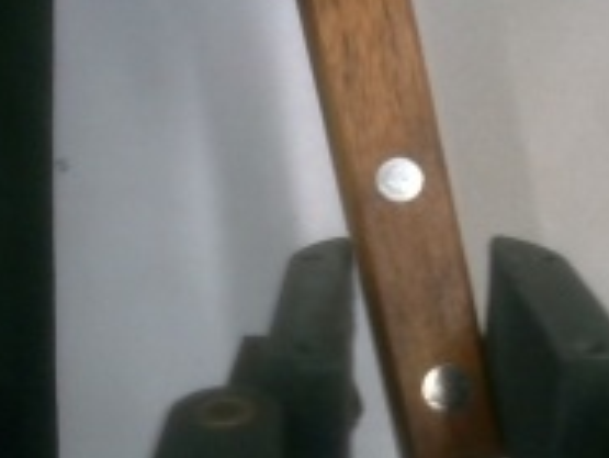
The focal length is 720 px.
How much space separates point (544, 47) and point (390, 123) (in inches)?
4.15

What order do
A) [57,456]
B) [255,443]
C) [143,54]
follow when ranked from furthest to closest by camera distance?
1. [143,54]
2. [57,456]
3. [255,443]

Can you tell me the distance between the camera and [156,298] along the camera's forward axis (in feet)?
0.496

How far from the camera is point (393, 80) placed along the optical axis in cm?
7.9

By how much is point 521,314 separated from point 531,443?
13mm

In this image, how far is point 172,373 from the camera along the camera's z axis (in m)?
0.146

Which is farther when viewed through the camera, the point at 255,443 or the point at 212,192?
the point at 212,192

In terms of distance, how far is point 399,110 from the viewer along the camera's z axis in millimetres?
79

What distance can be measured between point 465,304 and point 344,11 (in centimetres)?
3.5

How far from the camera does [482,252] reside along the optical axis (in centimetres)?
15.3

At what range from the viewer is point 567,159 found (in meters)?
0.159

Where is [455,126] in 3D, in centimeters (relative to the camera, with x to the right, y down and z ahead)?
(3.5, -2.3, 16.2)

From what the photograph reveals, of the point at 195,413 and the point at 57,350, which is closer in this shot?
the point at 195,413

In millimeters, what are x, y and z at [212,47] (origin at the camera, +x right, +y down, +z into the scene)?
(-21, -42, 168)

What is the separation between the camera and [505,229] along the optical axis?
155 mm

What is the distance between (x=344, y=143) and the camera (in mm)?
79

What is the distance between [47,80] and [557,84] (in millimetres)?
117

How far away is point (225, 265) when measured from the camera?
153 millimetres

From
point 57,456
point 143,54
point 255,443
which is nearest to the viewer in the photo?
point 255,443

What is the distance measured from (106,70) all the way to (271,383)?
0.118 meters

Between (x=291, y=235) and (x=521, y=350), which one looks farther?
(x=291, y=235)

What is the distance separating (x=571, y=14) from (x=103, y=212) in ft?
0.389

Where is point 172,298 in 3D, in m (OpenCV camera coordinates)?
(-0.027, 0.014, 0.151)
